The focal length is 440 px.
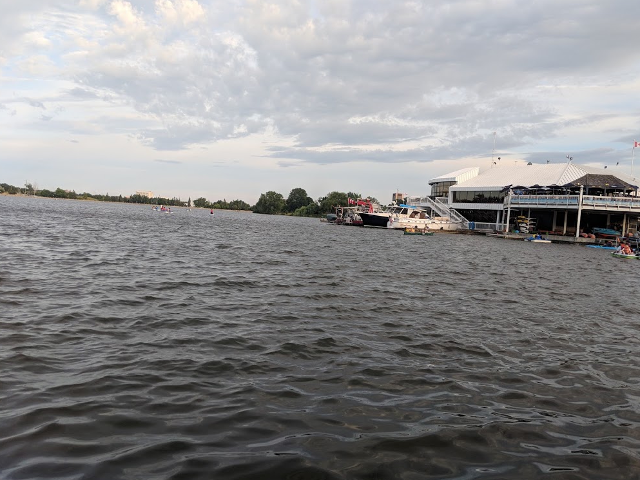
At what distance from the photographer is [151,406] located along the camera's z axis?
5882 mm

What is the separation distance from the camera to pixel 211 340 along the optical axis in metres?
8.89

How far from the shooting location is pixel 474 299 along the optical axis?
1496cm

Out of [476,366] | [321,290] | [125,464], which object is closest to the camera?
[125,464]

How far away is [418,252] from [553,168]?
53457mm

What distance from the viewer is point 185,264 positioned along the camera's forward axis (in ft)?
66.9

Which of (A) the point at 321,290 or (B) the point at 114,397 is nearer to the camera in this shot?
(B) the point at 114,397

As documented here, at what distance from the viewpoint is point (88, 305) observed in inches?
440

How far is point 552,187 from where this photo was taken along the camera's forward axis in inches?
2473

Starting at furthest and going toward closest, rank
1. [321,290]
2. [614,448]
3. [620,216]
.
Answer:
[620,216]
[321,290]
[614,448]

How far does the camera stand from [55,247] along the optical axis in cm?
2410

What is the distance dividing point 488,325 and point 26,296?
40.2ft

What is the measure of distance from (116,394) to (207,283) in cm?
947

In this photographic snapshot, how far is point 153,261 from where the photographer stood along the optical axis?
2053 cm

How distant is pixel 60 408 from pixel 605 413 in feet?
24.9

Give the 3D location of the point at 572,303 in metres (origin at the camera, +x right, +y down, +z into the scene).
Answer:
(8.83, 2.22, 15.38)

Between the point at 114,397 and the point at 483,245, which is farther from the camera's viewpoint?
the point at 483,245

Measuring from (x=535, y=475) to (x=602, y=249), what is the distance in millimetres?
54274

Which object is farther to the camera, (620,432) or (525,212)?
(525,212)

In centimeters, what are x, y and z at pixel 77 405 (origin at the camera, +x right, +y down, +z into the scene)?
(-318, 217, 578)

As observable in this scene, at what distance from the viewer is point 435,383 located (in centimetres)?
722

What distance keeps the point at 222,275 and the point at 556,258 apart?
28324 mm

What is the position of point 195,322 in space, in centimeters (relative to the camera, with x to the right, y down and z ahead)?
(-288, 191, 1019)
